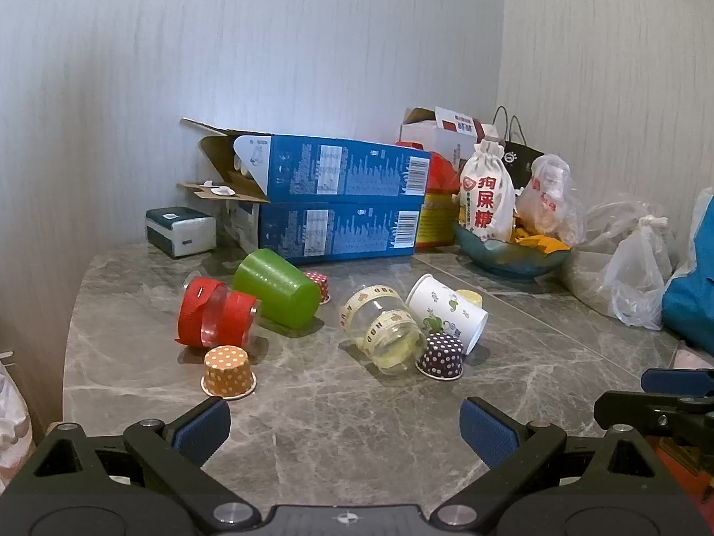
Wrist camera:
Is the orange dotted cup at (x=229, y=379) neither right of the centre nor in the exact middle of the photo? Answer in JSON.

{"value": "yes"}

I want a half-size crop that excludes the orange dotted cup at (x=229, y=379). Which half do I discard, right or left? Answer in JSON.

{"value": "left"}

